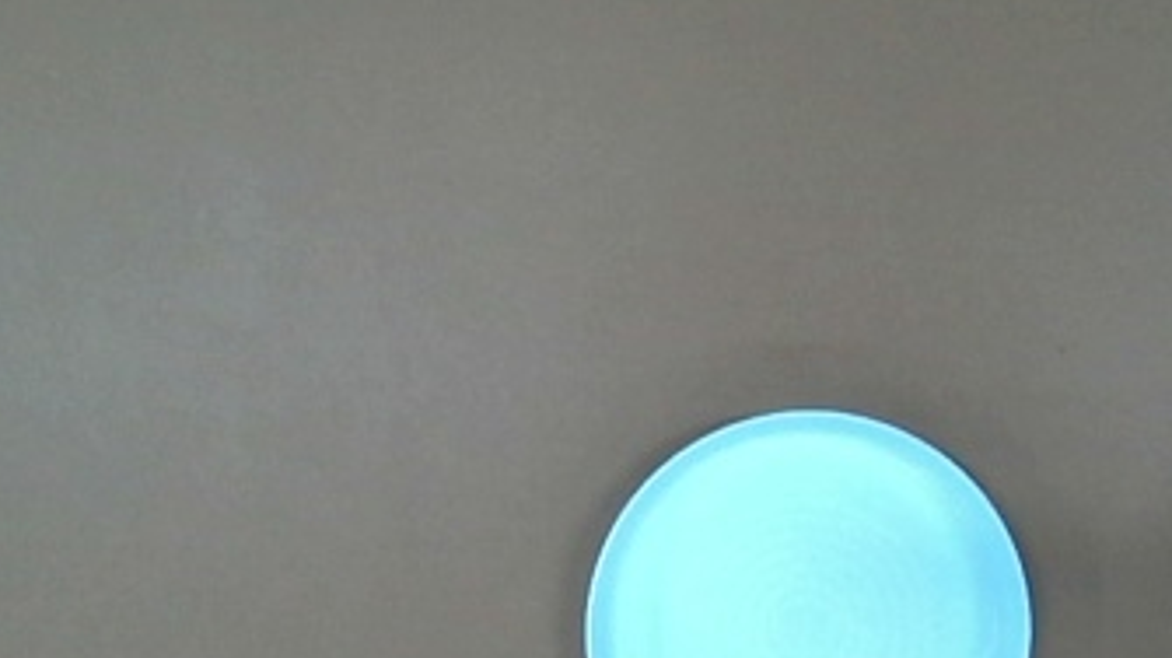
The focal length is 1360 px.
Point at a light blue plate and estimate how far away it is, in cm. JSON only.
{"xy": [806, 607], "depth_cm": 58.1}
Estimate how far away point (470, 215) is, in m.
0.572
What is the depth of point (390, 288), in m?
0.574
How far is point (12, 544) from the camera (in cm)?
58.3
